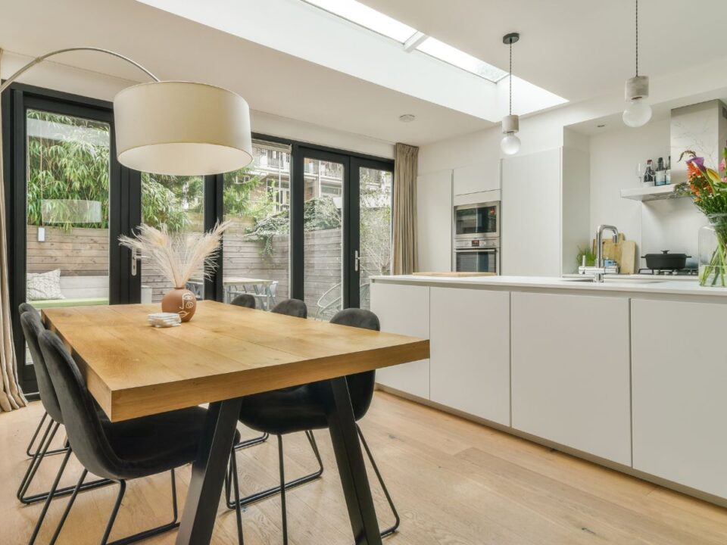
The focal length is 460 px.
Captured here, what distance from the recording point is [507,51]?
3.41 metres

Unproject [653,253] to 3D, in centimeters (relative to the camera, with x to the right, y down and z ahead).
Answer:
(255, -17, 433)

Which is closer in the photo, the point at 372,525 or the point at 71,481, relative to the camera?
the point at 372,525

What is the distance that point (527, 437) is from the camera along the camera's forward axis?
2.58 m

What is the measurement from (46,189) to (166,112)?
235 centimetres

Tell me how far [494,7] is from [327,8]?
3.88 feet

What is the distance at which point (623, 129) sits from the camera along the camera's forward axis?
4.53m

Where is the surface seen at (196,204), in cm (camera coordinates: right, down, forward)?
(-148, -60, 399)

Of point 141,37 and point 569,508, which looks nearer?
point 569,508

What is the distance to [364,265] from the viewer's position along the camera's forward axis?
5.39m

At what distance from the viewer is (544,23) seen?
10.0 feet

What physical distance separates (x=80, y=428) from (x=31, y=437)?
1.84 meters

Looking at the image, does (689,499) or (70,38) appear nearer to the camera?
(689,499)

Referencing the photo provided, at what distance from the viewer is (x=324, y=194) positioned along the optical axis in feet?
16.6

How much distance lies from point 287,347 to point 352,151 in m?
4.13

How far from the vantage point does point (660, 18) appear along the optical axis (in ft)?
9.94

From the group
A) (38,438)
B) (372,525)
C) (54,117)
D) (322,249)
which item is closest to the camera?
(372,525)

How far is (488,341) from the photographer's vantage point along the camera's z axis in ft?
8.90

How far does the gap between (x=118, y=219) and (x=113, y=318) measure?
1717 millimetres

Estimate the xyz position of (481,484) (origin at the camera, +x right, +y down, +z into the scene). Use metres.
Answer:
(0.51, 0.93, 2.07)

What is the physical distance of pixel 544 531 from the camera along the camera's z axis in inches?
68.4

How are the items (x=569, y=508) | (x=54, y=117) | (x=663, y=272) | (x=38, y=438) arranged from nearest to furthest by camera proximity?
(x=569, y=508) < (x=38, y=438) < (x=54, y=117) < (x=663, y=272)

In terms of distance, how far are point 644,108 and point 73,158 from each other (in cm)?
369
